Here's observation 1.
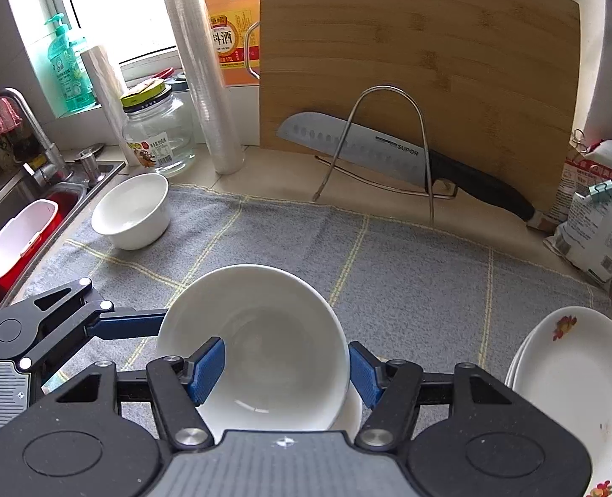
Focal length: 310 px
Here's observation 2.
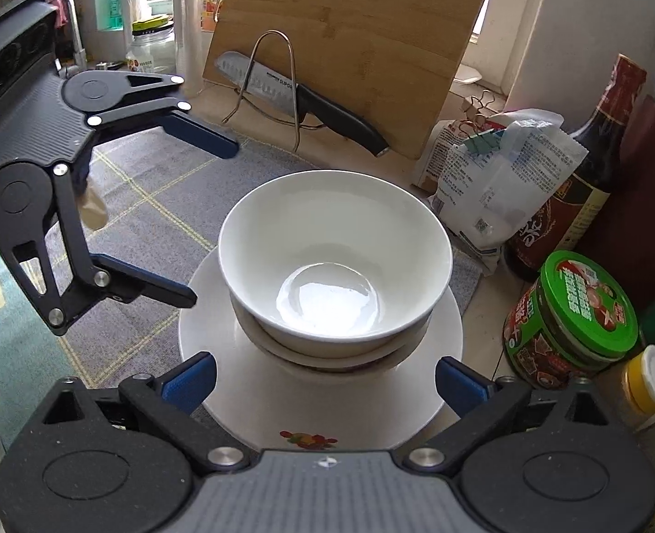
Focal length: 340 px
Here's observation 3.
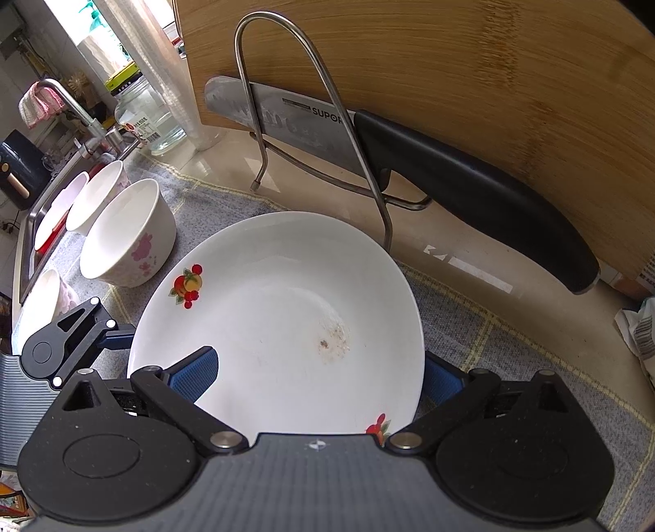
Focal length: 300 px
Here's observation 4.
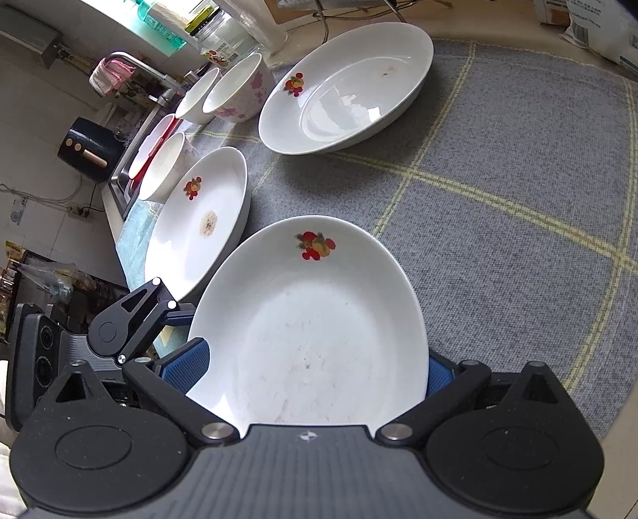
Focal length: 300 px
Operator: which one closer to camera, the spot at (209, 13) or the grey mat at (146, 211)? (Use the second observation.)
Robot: The grey mat at (146, 211)
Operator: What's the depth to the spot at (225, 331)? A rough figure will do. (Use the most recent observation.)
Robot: About 22 centimetres
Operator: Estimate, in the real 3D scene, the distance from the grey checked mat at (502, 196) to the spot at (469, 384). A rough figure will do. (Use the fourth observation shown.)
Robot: About 12 centimetres
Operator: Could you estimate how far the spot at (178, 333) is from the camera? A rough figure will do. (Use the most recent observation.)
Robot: About 28 centimetres
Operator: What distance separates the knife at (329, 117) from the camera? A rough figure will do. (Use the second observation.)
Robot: About 34 centimetres
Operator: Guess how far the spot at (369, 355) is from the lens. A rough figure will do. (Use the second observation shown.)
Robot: About 14 centimetres
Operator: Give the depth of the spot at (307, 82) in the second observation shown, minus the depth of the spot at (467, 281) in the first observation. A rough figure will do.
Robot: 8 centimetres
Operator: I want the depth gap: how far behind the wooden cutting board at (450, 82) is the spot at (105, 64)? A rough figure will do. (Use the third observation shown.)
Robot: About 21 centimetres
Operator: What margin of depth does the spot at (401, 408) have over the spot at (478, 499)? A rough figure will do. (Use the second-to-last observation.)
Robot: About 8 centimetres
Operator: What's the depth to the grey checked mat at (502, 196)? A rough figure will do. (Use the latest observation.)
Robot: About 15 centimetres
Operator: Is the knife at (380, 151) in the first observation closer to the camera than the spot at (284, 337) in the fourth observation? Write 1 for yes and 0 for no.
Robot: 0
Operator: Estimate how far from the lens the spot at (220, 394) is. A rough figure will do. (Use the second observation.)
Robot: About 18 centimetres
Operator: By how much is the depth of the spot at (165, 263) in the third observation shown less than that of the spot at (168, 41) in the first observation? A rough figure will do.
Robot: 27 centimetres
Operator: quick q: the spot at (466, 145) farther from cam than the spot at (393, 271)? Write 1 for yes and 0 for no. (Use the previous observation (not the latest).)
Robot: 0
